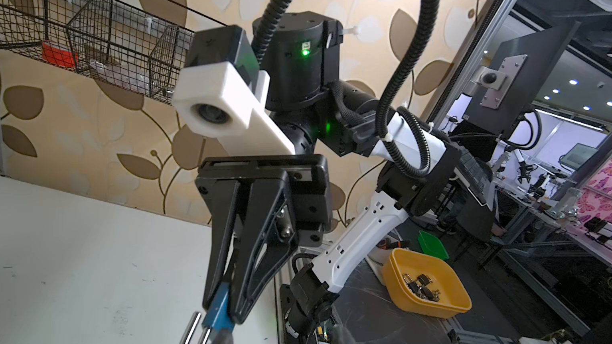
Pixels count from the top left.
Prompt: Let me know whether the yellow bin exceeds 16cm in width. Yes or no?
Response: Yes.

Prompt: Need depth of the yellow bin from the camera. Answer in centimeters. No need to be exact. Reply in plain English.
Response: The camera's distance to the yellow bin comes out to 84cm.

